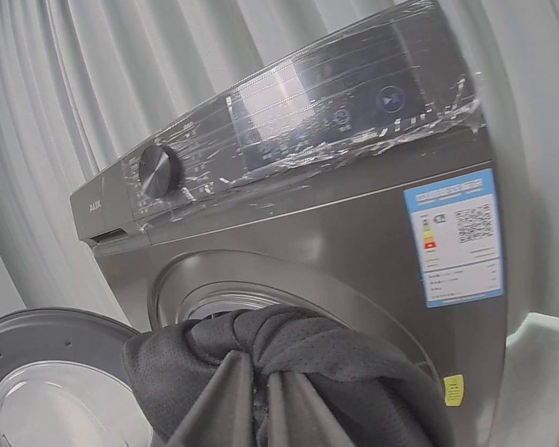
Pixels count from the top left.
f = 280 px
Q: The surface at column 313, row 295 or the surface at column 161, row 49, farther from camera? Return JSON.
A: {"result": "surface at column 161, row 49"}
Q: In this picture, how far from the camera is the surface at column 161, row 62? [meters] Roughly is fine. Return JSON.
A: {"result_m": 0.81}
Q: Depth reading at the surface at column 96, row 149? [meters] Roughly is fine. Return JSON.
A: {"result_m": 1.04}
Q: Quick one: the surface at column 105, row 30 or the surface at column 223, row 287, which is farther out from the camera? Return JSON.
A: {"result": "surface at column 105, row 30"}
